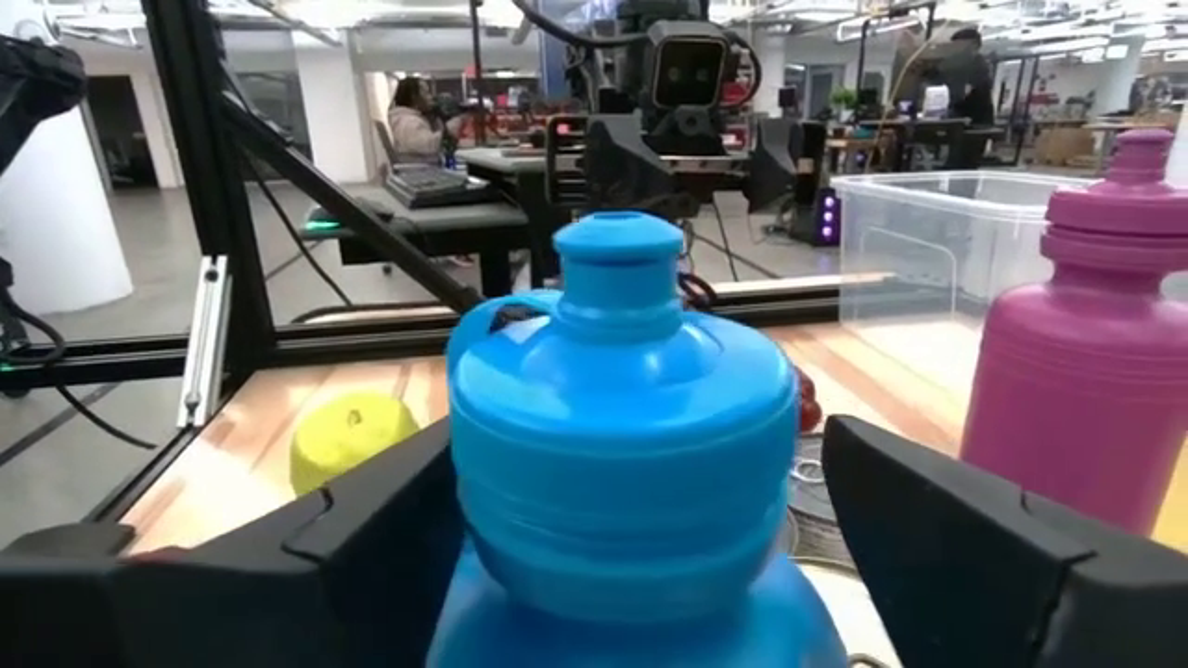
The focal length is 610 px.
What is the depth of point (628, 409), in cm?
6.7
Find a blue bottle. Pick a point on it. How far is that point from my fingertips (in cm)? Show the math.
Where the fingertips would meet: pixel (653, 438), depth: about 10.9 cm
Blue bottle: pixel (622, 462), depth: about 6.4 cm
Forward = object depth - fingertip depth = 6.4 - 10.9 = -4.5 cm
Right of the fingertips: about -0.8 cm
Down from the fingertips: about -0.5 cm
Straight-line distance = sqrt(forward^2 + right^2 + down^2) = sqrt((-4.5)^2 + (-0.8)^2 + (-0.5)^2) = 4.6 cm
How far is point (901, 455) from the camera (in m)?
0.087
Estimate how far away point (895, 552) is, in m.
0.085
